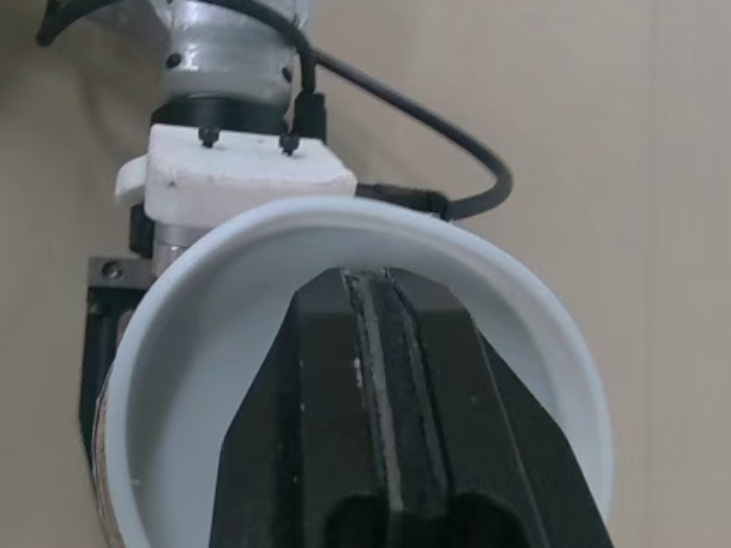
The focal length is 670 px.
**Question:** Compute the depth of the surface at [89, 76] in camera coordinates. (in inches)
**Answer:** That's 10.6in.

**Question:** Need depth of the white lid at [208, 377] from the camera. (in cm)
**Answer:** It's about 9.0cm away.

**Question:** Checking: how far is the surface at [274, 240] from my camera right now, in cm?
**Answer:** It's about 8.9cm away.

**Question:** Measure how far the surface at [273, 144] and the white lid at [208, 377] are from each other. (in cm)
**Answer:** About 10.3cm, straight-line.

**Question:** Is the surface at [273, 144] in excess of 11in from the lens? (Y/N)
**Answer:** N

